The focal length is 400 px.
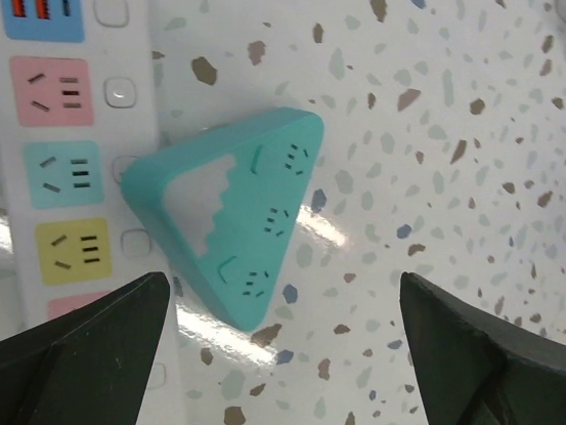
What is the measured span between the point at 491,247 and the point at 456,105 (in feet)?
0.477

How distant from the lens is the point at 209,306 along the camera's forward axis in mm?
261

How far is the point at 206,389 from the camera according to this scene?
0.292m

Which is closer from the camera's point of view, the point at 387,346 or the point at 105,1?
the point at 105,1

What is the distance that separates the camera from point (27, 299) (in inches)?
8.51

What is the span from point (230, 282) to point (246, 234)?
0.030 meters

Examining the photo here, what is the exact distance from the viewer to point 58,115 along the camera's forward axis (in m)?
0.210

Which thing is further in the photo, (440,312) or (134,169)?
(134,169)

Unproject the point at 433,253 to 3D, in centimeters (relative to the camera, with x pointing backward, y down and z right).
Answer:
(-35.7, 3.7, 13.8)

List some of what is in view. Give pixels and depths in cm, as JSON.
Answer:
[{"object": "plug", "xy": [234, 214], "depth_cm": 22.2}, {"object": "strip", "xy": [68, 128], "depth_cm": 21.3}]

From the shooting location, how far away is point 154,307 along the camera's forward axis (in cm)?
13.4

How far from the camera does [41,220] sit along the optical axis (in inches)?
8.41

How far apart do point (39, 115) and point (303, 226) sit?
0.180 metres

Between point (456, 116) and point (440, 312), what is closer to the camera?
point (440, 312)

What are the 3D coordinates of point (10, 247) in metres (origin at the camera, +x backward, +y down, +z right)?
(-0.236, 0.020, -0.156)

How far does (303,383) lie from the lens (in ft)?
1.060

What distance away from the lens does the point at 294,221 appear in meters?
0.270

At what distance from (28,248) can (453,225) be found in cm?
32.7
